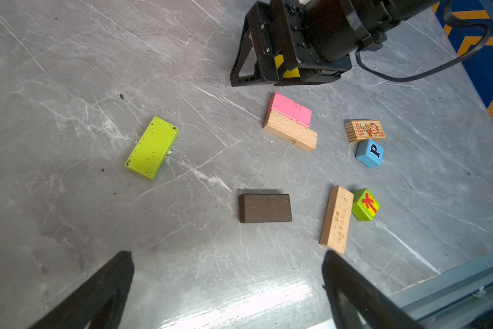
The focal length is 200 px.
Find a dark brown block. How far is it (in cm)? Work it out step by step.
Location: (265, 208)
Edge pixels: (239, 208), (290, 206)
Span in the image = √((290 - 239)² + (208 - 206)²) = 51 px
Real span ≈ 6.2 cm
Distance from the camera = focal length × real span / span in the image = 200 × 6.2 / 51 = 24.3 cm
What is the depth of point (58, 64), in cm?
22.5
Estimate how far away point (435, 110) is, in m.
0.399
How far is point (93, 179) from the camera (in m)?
0.201
